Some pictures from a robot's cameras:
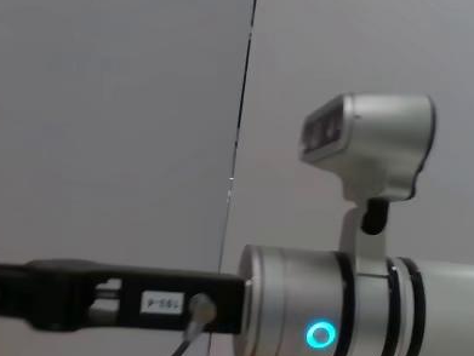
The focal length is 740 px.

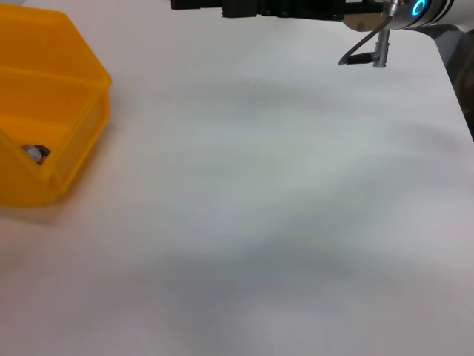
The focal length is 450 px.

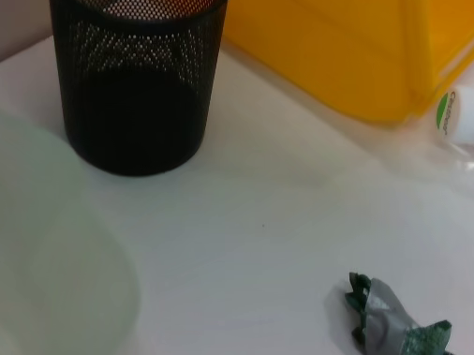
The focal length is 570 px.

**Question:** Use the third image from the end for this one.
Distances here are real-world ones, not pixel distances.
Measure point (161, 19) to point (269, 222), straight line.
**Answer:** Approximately 25.1 cm.

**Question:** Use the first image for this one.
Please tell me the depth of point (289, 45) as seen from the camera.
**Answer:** Somewhere near 83.5 cm.

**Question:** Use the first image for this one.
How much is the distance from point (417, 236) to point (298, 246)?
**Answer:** The distance is about 12.9 cm.

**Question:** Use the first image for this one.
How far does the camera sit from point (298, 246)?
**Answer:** 79.9 cm or so.

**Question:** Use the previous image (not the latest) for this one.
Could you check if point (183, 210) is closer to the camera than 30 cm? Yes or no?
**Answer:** No

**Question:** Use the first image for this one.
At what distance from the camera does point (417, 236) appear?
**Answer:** Around 75.2 cm.

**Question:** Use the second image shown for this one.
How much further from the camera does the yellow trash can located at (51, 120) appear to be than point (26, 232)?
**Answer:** The yellow trash can located at (51, 120) is farther by 8.6 cm.

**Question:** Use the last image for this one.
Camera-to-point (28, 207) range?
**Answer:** That's 27.8 cm.

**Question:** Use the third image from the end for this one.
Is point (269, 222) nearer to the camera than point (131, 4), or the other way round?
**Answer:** The nearer one is point (131, 4).

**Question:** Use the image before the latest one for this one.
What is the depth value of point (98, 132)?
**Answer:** Its depth is about 43.1 cm.

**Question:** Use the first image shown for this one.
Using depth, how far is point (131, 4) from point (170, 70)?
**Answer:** Around 8.4 cm, point to point.

